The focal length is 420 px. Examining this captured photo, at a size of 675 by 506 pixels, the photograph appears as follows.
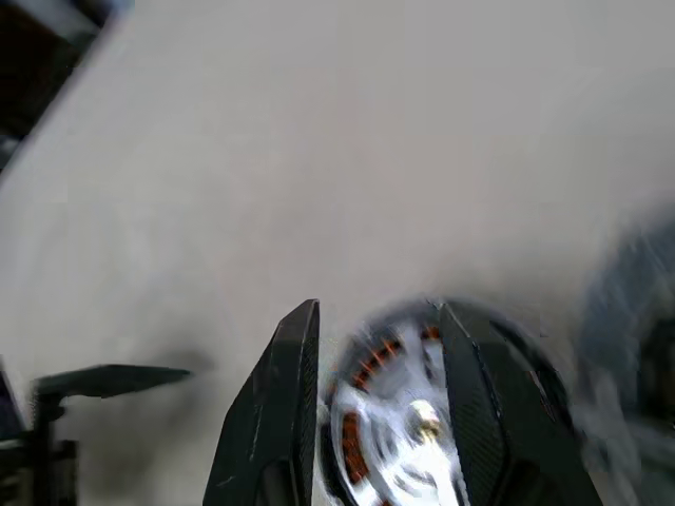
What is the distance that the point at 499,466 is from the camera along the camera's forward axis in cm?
6.3

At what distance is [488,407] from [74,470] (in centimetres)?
21.2

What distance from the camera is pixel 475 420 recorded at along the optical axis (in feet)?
0.242

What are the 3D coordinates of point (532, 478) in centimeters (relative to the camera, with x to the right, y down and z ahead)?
(2.9, 3.3, 5.9)

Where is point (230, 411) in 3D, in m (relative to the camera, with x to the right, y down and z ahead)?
(-0.016, 0.026, 0.066)

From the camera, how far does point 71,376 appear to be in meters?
0.195

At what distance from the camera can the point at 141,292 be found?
0.885 feet

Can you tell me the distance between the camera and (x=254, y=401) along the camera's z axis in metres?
0.067

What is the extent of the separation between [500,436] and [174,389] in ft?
0.651

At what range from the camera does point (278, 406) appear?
67 mm

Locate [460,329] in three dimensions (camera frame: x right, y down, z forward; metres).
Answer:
(0.026, 0.016, 0.085)

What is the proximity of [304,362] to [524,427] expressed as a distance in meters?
0.038

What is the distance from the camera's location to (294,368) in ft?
0.238

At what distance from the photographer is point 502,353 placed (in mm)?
76

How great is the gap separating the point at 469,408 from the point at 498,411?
1.1 cm

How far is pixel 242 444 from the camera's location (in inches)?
2.43

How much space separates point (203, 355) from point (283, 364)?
0.166 meters
